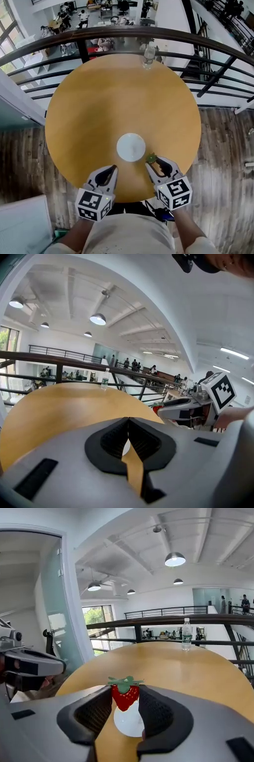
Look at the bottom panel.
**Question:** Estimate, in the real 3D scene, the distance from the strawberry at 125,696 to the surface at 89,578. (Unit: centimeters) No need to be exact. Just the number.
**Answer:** 545

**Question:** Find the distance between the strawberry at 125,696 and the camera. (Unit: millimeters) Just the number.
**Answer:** 98

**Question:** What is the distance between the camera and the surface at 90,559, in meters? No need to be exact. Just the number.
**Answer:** 2.99

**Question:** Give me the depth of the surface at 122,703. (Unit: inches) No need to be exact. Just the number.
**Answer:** 4

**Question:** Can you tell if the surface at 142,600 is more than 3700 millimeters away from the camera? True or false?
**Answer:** True

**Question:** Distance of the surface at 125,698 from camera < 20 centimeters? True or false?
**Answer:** True

